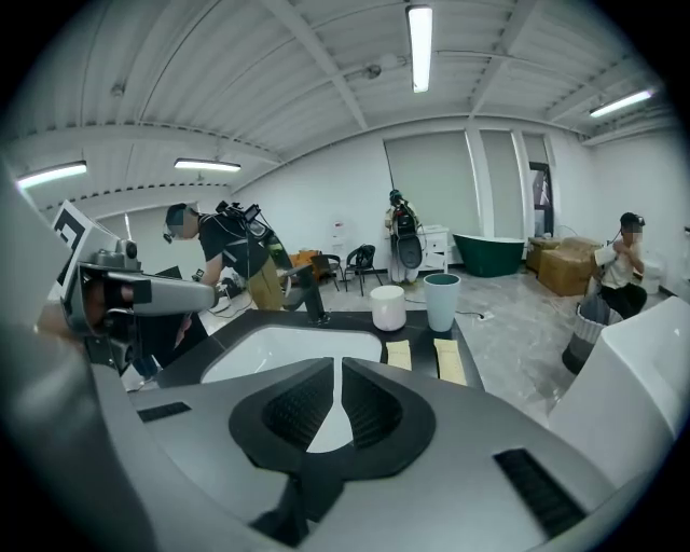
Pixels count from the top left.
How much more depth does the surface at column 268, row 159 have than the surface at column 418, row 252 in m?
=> 0.61 meters
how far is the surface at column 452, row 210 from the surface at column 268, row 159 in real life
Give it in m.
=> 3.61 meters
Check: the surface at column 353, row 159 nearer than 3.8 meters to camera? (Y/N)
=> Y
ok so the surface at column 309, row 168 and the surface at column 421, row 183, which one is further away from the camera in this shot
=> the surface at column 309, row 168
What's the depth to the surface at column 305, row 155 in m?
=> 2.86 meters
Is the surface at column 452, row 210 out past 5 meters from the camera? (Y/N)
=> N
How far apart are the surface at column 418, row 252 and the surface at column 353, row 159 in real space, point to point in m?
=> 2.15 meters
